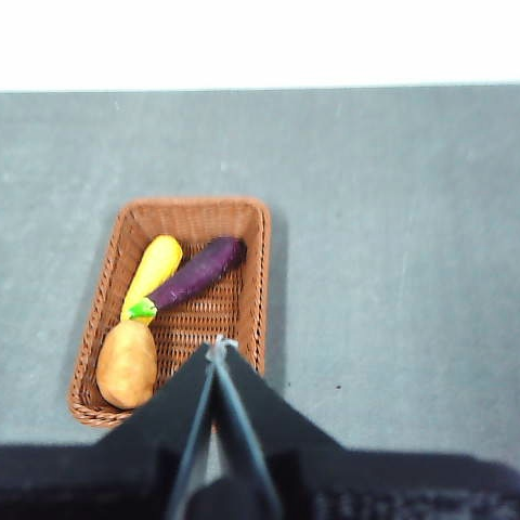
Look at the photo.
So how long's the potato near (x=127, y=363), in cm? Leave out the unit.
8.5

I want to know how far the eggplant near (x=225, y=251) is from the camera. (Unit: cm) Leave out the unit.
57.9

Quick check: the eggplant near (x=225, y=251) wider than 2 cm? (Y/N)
Y.

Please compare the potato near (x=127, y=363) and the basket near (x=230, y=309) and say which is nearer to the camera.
potato

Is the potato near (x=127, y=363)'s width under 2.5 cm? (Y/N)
N.

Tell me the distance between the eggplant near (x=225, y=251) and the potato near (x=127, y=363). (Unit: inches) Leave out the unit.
7.0

